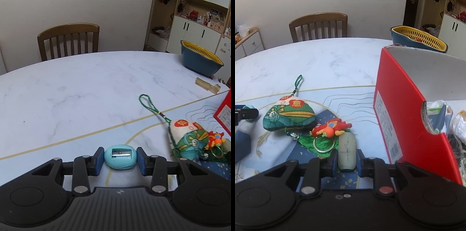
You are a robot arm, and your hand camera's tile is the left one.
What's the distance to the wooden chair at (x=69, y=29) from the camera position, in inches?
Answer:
Approx. 30.0 inches.
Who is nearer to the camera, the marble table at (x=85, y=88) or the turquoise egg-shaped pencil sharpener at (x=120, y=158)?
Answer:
The turquoise egg-shaped pencil sharpener.
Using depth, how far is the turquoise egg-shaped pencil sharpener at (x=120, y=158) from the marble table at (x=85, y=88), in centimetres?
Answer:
Approx. 17.9 centimetres.
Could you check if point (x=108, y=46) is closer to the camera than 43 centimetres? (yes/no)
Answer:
No.
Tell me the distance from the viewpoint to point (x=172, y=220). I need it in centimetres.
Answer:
Approx. 3.7 centimetres.
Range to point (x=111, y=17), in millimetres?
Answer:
Approx. 885 millimetres.
